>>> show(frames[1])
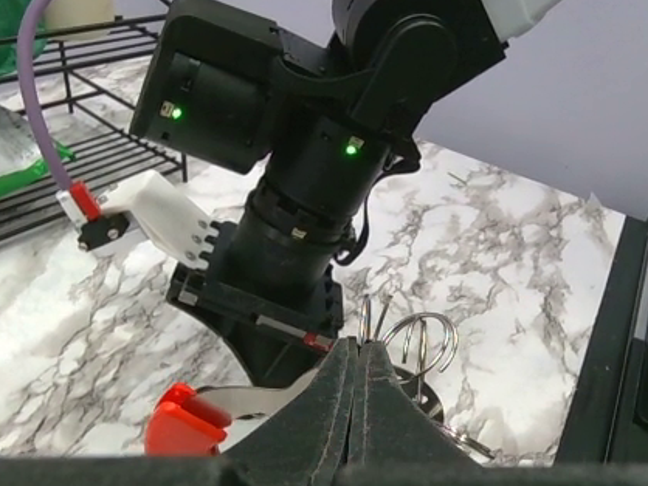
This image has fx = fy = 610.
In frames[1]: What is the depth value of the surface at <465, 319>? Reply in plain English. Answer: The camera is 0.519 m from the surface at <465, 319>.
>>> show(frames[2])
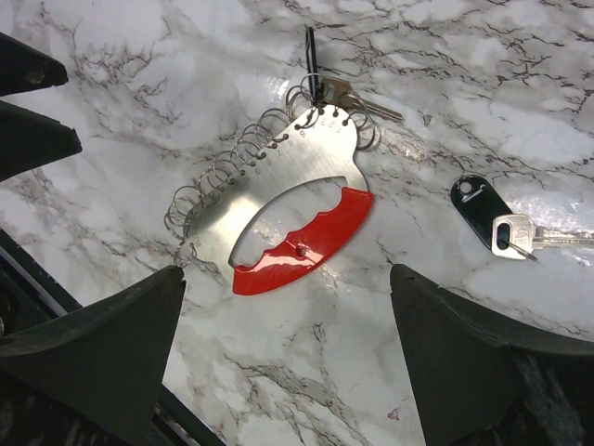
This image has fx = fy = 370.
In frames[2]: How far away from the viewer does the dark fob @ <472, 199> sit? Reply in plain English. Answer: 0.205 m, roughly.
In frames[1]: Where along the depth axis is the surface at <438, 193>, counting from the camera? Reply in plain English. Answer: About 0.695 m.
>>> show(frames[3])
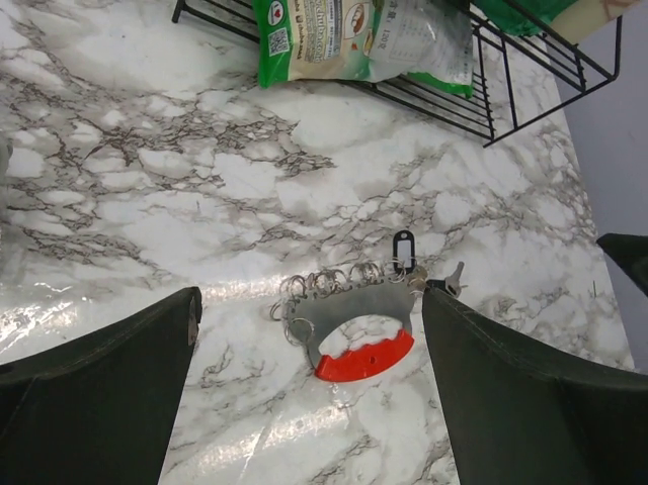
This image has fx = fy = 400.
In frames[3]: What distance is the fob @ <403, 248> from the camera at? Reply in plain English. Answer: Depth: 0.427 m.
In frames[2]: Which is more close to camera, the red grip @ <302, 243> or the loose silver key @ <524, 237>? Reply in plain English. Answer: the loose silver key
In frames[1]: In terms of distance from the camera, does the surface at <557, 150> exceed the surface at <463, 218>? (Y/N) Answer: Y
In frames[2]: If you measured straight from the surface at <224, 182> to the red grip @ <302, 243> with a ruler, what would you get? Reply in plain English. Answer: The distance is about 0.075 m.
